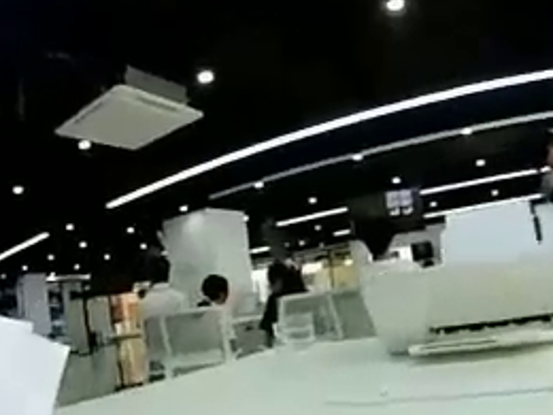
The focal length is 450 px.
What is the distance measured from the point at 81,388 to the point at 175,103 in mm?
3470

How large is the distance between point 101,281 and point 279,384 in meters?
4.995

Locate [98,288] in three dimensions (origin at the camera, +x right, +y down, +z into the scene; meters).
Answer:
(-2.187, 0.920, 5.128)

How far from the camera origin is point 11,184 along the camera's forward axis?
4.661 m

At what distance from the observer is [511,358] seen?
535 mm

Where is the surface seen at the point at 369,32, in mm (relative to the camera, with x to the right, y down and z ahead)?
(720, -1456, 3445)

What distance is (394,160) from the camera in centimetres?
563.1

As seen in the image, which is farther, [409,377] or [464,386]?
[409,377]

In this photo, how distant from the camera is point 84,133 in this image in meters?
3.519

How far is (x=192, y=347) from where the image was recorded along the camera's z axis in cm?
300.8

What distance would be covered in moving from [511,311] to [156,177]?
5024 millimetres

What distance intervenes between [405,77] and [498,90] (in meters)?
1.217

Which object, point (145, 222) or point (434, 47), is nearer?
point (434, 47)

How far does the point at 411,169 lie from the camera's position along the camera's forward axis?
5.685 meters

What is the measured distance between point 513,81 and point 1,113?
4.254m

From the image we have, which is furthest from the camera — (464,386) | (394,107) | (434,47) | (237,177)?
(237,177)

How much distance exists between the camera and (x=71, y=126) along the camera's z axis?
338.5 cm

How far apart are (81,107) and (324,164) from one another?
10.493ft

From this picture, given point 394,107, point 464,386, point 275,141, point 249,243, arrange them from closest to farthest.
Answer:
1. point 464,386
2. point 394,107
3. point 275,141
4. point 249,243

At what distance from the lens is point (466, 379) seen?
0.472 meters

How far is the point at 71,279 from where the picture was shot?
525.0cm

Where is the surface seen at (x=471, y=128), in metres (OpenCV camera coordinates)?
(2.318, -1.021, 5.038)

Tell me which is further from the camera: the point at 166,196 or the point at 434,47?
the point at 166,196
